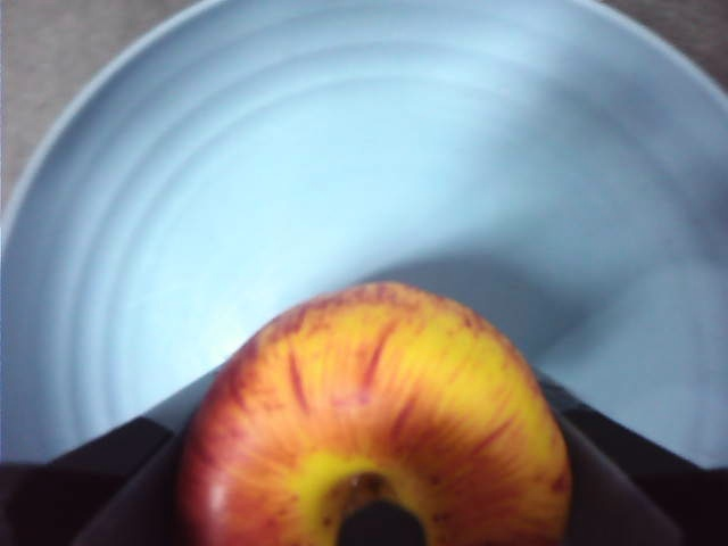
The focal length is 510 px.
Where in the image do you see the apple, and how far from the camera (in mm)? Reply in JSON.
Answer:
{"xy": [375, 411], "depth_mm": 74}

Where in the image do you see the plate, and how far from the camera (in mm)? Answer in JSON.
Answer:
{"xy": [342, 159], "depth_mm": 133}

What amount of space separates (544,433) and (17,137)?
0.158 metres

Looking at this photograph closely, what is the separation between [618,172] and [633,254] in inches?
0.80

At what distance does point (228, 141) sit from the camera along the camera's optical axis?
131 millimetres

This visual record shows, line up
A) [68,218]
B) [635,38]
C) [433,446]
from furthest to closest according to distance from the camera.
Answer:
[68,218]
[635,38]
[433,446]

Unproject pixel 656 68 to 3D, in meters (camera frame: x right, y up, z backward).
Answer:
(0.060, 0.043, -0.109)

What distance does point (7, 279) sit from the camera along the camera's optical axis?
0.125 m

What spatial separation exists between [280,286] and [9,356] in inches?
2.74

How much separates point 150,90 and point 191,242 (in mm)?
39

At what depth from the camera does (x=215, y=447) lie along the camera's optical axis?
7.8cm

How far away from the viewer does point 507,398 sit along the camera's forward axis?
0.078 meters

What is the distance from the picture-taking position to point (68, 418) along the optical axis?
0.140 m

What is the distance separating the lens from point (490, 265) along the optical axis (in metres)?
0.132

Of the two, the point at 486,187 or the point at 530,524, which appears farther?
the point at 486,187

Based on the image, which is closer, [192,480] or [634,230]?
[192,480]

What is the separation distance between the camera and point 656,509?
7.2 cm

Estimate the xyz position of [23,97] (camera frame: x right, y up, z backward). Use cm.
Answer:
(-9.9, 5.0, -14.6)

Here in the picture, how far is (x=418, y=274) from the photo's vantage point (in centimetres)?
13.4
